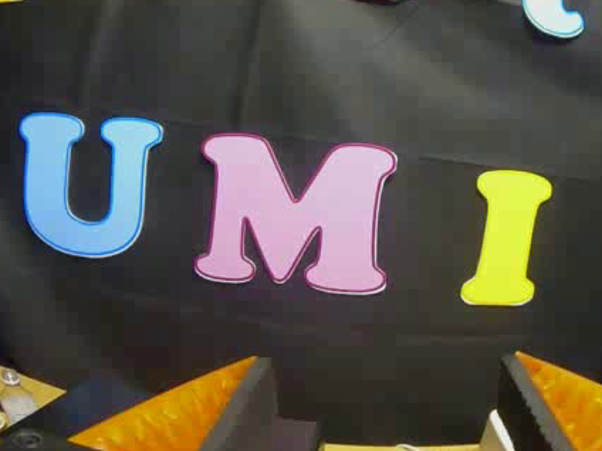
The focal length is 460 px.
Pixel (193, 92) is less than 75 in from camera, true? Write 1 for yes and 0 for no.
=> 1
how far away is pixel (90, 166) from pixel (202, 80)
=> About 11.6 in.
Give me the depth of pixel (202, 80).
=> About 32.3 in.
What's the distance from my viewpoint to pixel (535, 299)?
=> About 31.9 in.
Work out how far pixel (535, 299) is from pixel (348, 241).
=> About 15.3 in.
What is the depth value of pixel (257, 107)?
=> About 32.2 in.
